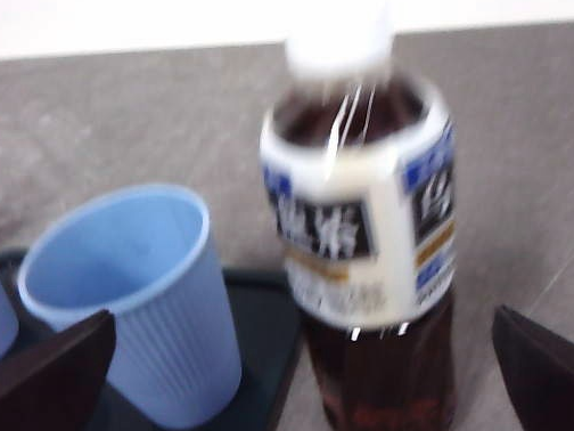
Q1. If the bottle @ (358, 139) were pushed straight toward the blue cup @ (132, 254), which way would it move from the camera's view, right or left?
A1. left

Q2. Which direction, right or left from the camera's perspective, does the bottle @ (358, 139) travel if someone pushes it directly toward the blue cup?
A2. left

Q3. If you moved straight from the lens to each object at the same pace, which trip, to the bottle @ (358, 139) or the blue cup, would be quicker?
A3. the bottle

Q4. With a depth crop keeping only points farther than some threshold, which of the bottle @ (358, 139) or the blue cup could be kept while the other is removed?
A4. the blue cup

